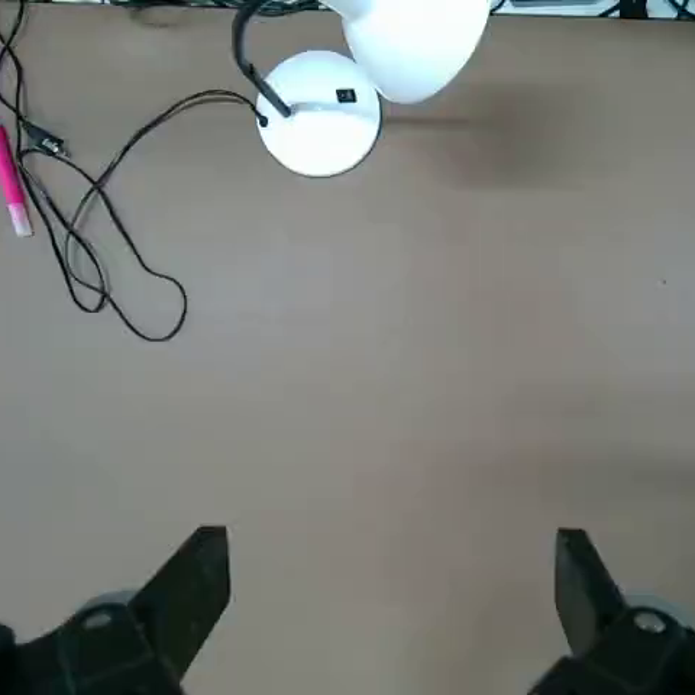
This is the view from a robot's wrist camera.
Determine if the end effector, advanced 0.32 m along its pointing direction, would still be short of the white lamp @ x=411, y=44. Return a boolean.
False
